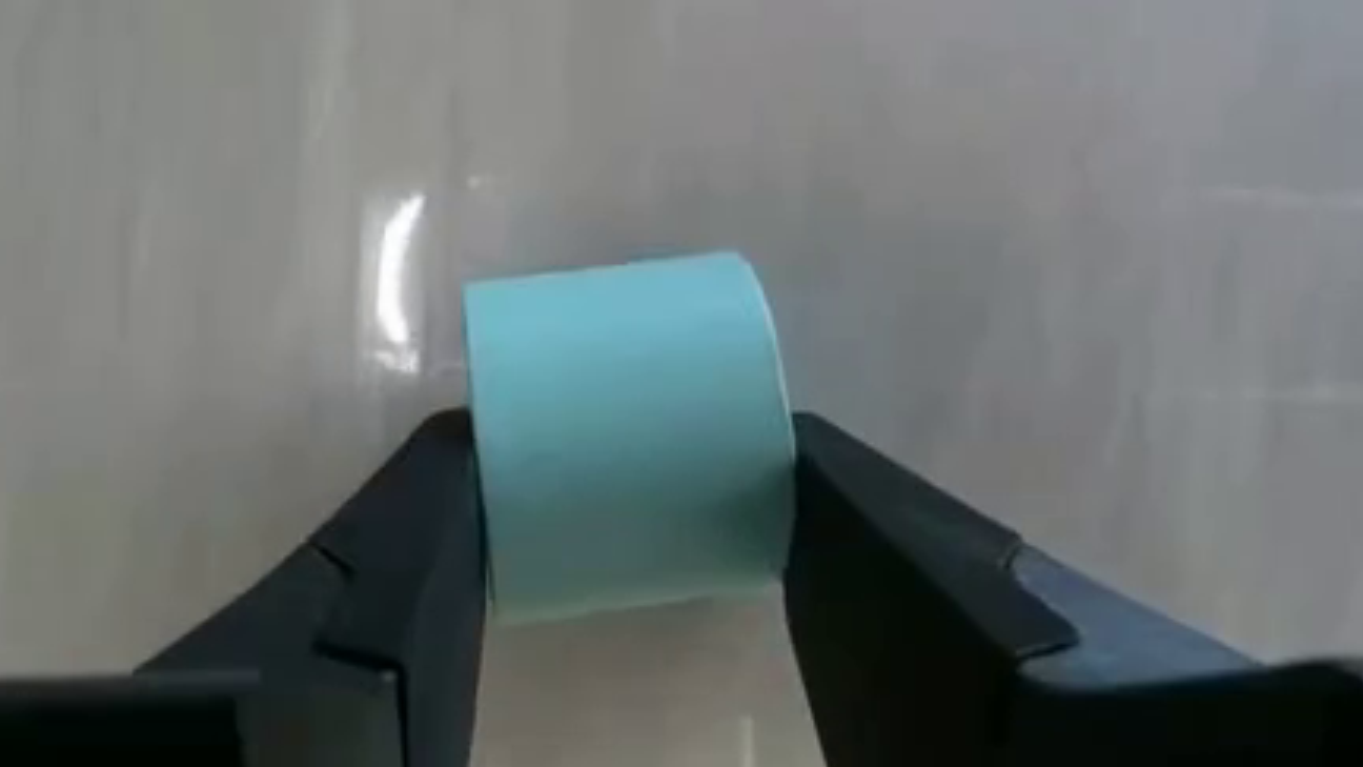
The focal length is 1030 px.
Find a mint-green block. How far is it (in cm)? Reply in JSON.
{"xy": [629, 386], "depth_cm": 9.7}
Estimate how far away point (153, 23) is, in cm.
12.4
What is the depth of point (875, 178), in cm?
12.0
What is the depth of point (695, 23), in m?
0.121
